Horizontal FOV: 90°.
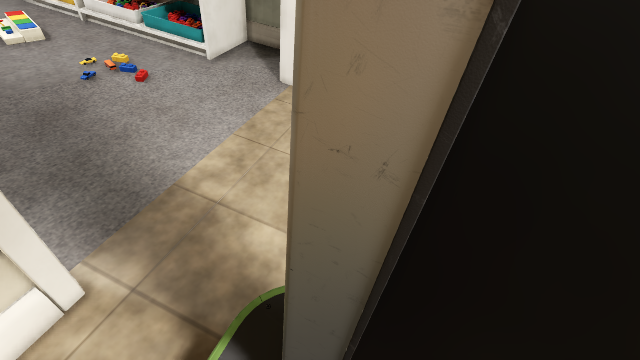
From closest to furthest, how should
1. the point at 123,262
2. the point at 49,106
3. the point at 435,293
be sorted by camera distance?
the point at 435,293
the point at 123,262
the point at 49,106

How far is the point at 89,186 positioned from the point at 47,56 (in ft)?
3.49

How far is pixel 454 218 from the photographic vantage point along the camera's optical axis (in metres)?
0.13

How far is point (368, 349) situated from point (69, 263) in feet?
2.93

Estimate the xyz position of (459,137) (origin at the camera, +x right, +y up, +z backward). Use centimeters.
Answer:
(4.8, 1.4, -10.9)

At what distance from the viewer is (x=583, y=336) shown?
0.464 feet

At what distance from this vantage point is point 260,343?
1.583ft

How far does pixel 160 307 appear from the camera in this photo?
0.76 meters

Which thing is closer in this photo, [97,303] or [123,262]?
[97,303]

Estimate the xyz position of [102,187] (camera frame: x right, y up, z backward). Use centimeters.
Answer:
(-68.7, -2.4, -100.9)

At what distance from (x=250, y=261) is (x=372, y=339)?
0.69 meters

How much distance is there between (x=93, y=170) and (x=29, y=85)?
28.11 inches

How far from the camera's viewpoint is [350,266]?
18.3 cm

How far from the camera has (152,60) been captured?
1665 mm

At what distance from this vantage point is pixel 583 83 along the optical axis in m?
0.09

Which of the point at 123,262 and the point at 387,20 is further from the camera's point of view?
the point at 123,262

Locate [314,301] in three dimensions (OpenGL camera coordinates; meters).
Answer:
(-0.004, -0.087, -0.228)

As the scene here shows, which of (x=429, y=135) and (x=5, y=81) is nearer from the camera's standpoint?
(x=429, y=135)

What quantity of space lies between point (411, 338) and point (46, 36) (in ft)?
7.76

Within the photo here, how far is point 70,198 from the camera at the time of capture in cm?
96.5

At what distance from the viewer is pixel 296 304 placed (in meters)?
0.24

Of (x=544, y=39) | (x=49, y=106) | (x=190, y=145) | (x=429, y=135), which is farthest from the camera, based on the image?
(x=49, y=106)

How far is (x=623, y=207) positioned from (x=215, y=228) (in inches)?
36.92
